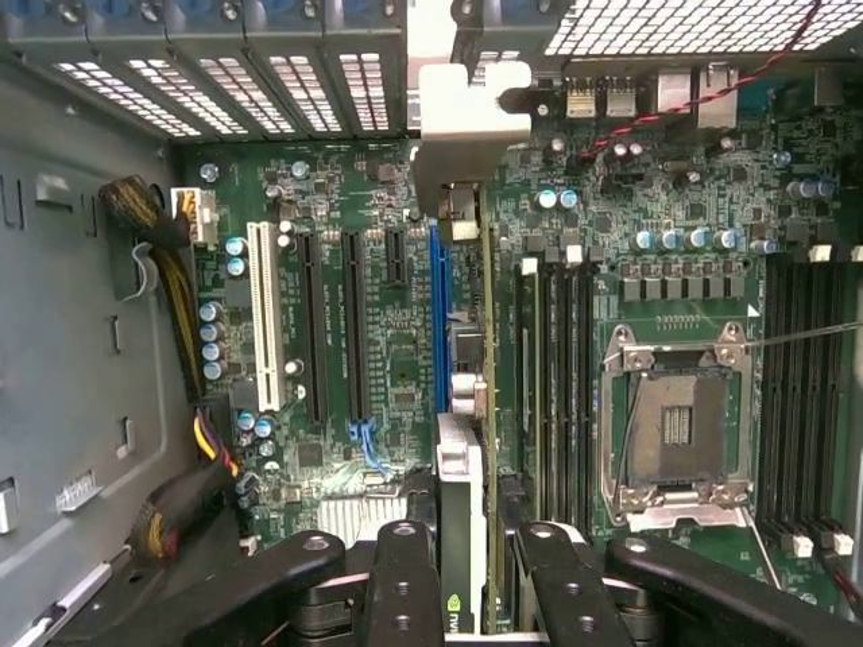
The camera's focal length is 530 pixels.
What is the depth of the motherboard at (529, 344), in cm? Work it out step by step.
Actual size ~ 32.0 cm
Edge pixels: (201, 329), (850, 359)
Size in pixels = sqrt((850 - 201)**2 + (359 - 329)**2) = 650 px
Distance from the camera = focal length * actual size / size in pixels = 530 * 32.0 / 650 = 26.1 cm
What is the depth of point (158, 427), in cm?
22.4
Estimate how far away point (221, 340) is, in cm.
25.1
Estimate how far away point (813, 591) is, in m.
0.279
